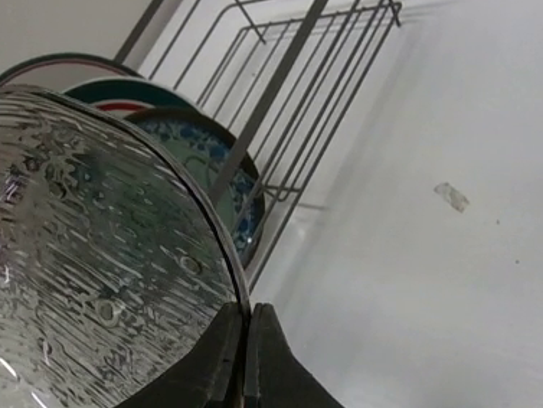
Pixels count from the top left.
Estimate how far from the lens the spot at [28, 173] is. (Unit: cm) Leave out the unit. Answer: 18.6
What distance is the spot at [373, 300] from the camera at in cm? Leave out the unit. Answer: 37.1
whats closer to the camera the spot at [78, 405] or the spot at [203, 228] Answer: spot at [203, 228]
